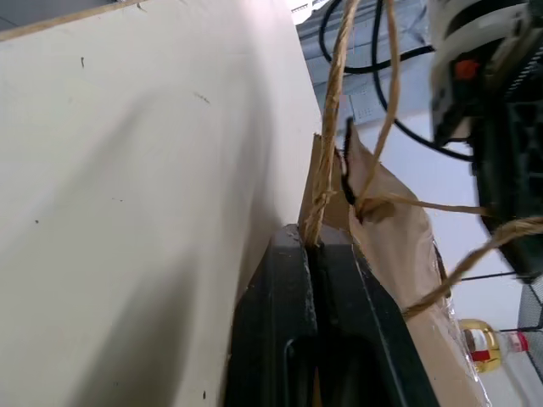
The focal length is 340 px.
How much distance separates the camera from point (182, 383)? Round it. The depth is 9 cm.
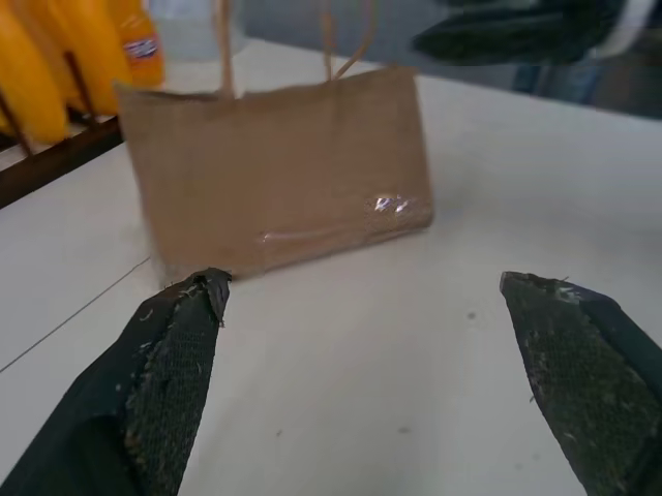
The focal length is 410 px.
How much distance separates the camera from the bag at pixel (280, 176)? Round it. The depth is 28 cm.
